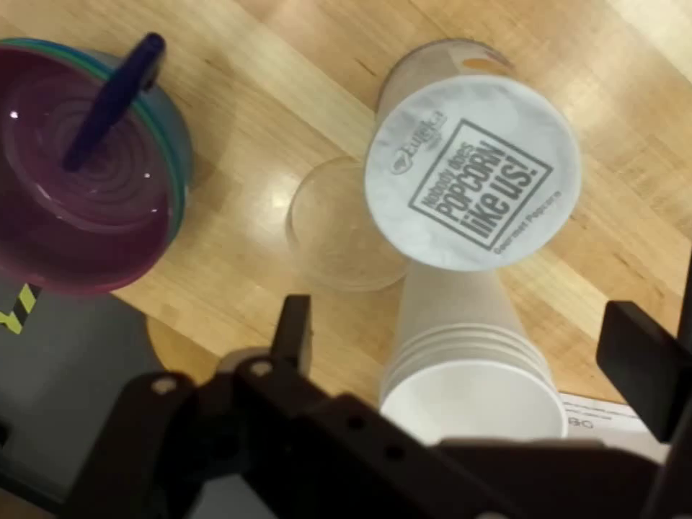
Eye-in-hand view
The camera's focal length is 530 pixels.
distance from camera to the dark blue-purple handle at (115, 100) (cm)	19.7
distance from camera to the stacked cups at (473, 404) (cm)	21.5
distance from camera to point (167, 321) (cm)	36.4
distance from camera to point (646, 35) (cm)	24.1
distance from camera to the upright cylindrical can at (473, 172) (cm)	18.8
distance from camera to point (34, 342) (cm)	177.7
